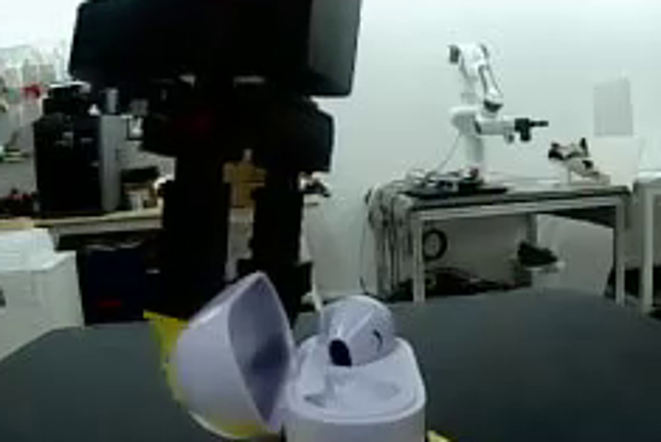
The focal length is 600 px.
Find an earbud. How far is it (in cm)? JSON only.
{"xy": [358, 330], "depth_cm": 11.1}
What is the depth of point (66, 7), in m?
2.93
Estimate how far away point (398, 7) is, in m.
3.07
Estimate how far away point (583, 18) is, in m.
3.14
